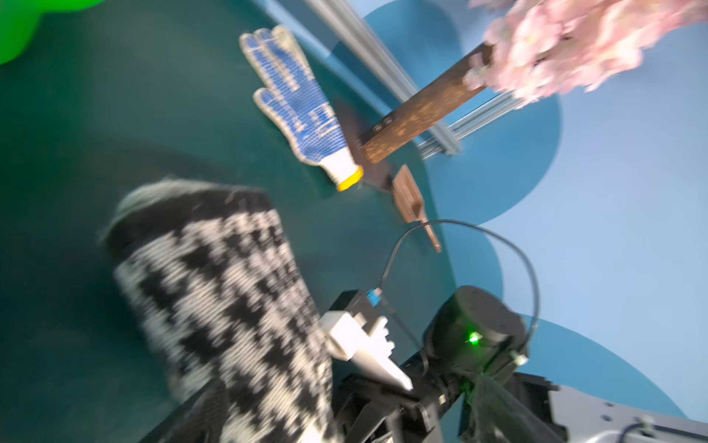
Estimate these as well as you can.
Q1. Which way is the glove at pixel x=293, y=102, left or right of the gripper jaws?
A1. Left

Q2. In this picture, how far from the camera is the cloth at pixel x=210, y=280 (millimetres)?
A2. 110 mm

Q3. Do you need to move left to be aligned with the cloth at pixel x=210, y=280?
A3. Yes

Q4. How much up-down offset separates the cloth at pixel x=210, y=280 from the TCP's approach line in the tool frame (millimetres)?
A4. 22 mm up

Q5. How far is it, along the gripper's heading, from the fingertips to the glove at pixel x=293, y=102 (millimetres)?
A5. 281 mm

